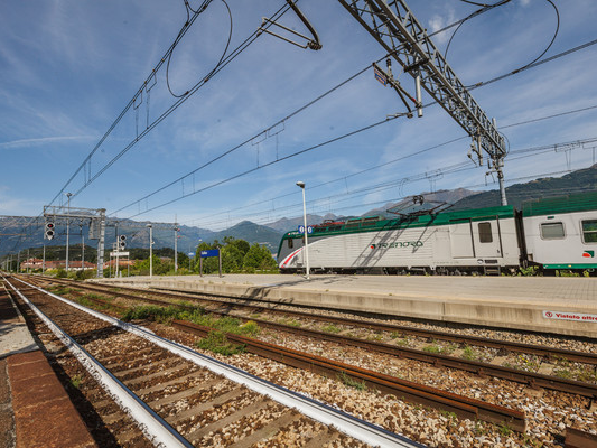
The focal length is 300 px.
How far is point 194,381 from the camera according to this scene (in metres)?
5.33

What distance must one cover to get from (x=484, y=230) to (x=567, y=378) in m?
14.4

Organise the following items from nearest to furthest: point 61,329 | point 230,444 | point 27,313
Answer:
point 230,444 → point 61,329 → point 27,313

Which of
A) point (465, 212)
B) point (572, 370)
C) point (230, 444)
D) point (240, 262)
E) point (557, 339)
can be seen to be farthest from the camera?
point (240, 262)

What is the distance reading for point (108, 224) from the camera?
43.8 metres

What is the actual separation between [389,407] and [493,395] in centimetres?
187

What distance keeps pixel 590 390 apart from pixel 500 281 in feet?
38.7

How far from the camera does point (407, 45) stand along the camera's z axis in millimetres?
11565

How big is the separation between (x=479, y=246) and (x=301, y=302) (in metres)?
12.0

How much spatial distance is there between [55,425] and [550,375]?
291 inches

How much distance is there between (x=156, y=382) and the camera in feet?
17.5

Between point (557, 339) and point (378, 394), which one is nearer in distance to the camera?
point (378, 394)

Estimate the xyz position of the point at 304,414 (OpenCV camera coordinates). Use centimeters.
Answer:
(7, 253, 402)

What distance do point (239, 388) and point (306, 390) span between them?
1090 millimetres

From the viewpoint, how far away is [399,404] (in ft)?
14.5

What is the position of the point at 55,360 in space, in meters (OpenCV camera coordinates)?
(-5.42, 3.05, 6.77)

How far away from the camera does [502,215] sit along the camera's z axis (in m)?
17.7

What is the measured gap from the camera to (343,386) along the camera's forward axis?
5048 millimetres

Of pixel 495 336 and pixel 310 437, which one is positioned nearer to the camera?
pixel 310 437

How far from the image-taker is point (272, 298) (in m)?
15.0

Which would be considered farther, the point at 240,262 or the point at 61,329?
the point at 240,262

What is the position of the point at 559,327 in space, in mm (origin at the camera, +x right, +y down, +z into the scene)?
(6528, 2603, 7617)

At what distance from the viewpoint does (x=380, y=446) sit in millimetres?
3269
